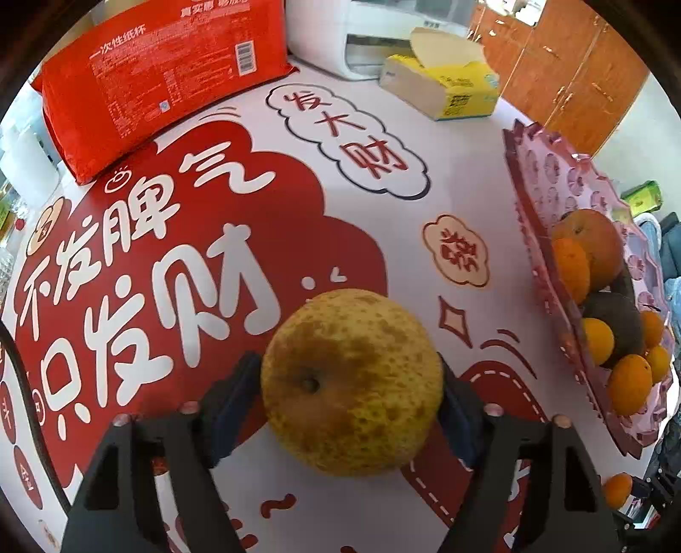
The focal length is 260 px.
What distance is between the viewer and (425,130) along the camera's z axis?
22.0cm

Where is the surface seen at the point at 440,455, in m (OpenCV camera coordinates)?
(0.053, 0.088, 0.110)

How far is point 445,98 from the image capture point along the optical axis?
200 mm

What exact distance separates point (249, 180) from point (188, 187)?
0.049 metres

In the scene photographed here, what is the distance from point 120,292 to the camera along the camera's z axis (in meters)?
0.125

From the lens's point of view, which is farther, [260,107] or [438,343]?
[260,107]

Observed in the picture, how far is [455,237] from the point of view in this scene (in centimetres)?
16.6

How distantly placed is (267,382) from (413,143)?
8.89 inches

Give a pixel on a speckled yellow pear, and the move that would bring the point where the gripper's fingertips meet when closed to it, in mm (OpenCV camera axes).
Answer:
(352, 381), offset (4, -9, -61)

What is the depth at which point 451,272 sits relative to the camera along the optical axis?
0.505ft

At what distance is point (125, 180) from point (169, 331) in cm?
16.2

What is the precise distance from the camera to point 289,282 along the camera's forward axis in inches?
5.53

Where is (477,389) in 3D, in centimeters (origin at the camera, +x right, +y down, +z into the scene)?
(7.9, 5.7, 12.6)

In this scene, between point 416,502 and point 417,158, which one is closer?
point 416,502

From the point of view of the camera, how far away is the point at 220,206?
157mm

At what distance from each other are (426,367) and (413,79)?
0.297 meters

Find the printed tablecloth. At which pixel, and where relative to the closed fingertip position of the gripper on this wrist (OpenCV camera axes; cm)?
(264, 238), offset (-4.4, -6.5, 2.0)

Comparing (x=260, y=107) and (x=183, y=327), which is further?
(x=260, y=107)

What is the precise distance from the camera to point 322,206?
0.164 m
